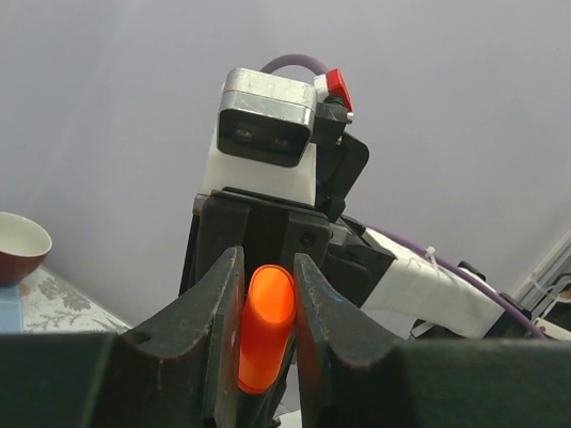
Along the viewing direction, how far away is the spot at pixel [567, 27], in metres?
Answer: 0.595
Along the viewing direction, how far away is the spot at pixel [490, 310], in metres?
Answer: 0.413
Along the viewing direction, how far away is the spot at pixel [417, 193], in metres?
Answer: 0.664
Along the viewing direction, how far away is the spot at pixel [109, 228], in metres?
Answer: 0.750
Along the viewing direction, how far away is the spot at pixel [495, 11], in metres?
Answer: 0.600
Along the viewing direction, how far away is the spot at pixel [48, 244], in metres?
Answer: 0.625
